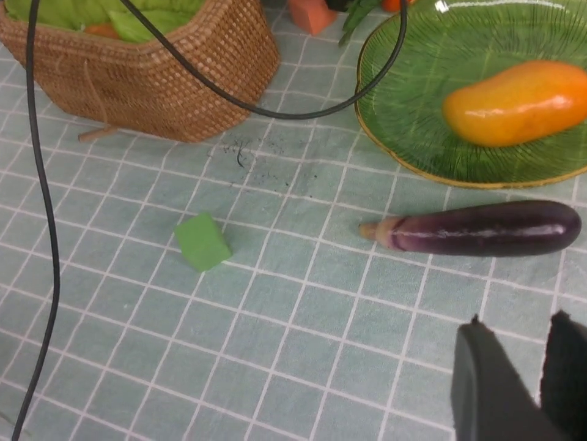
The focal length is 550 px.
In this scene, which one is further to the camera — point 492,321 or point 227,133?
point 227,133

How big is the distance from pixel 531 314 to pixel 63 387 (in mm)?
390

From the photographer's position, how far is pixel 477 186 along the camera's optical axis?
1.444 feet

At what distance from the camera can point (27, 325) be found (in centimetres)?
52.4

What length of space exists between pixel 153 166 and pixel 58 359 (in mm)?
209

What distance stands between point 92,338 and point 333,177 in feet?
0.860

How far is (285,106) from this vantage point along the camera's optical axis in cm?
58.2

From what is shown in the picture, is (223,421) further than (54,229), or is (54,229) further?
(54,229)

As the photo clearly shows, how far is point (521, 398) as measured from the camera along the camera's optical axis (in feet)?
0.258

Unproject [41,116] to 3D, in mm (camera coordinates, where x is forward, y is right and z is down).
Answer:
(671, -300, -124)

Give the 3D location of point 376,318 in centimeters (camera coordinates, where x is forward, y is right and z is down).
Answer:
(44.2, 6.6, 7.8)

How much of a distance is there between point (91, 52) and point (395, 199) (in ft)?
0.997

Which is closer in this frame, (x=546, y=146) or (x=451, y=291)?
(x=451, y=291)

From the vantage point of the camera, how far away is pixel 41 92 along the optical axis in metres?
0.692

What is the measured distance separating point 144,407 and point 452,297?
264 mm

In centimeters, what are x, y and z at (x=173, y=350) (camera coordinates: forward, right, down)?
(47.3, -10.2, 11.0)

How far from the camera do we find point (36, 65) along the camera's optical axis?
0.576 m

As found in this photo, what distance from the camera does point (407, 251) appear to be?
453 millimetres

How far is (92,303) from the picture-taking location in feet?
1.699

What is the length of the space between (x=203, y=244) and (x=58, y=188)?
218 millimetres

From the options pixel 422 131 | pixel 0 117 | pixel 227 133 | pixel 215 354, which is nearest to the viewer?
pixel 215 354

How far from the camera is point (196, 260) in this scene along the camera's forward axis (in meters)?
0.490

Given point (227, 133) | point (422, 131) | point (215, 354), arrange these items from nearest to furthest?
1. point (215, 354)
2. point (422, 131)
3. point (227, 133)
